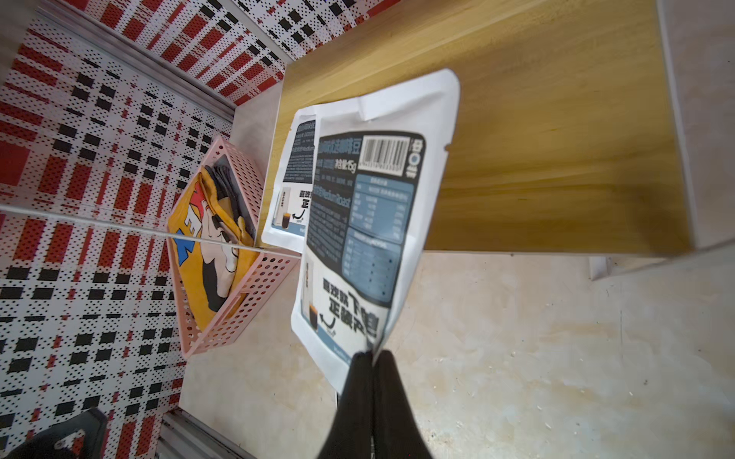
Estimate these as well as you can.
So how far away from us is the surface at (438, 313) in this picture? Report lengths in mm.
307 mm or so.
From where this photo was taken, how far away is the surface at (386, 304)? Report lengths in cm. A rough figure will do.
9 cm.
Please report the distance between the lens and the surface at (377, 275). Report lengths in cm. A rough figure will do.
Roughly 9 cm.
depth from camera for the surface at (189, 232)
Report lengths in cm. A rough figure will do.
It's about 53 cm away.
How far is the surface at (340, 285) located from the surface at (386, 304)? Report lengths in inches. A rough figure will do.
Looks like 1 in.
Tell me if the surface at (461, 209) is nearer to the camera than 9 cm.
no
